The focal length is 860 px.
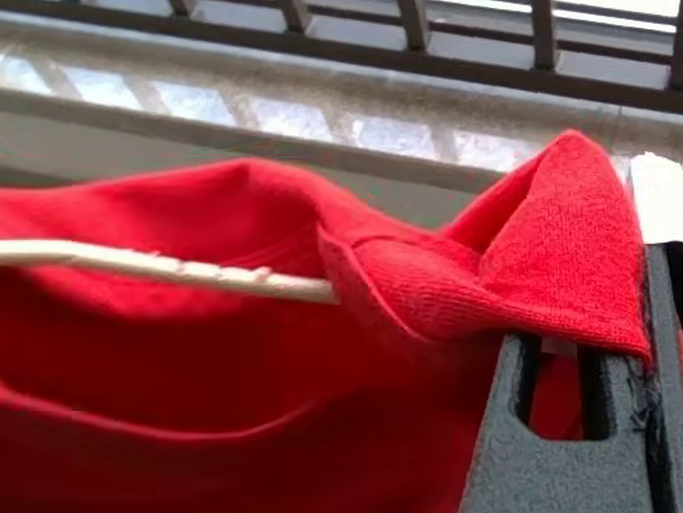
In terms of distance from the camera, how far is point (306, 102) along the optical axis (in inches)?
36.00

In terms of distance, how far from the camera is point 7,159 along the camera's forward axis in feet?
4.042

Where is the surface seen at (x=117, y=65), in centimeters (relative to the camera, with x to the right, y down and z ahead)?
(-23.8, -21.1, 100.9)

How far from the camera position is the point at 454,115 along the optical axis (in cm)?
85.8

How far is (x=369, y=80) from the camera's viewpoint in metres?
0.906

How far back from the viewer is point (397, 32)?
85.4 centimetres

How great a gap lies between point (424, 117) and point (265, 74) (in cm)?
18.8

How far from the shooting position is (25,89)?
1026mm

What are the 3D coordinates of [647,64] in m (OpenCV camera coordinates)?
(0.285, -0.180, 0.758)

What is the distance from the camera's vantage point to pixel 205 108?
37.25 inches

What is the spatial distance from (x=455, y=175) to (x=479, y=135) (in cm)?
4.6

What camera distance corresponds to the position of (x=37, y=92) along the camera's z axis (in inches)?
40.25

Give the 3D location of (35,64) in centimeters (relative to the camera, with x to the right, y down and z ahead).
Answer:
(-33.1, -21.6, 104.5)

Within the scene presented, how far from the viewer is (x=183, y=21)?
0.935 meters
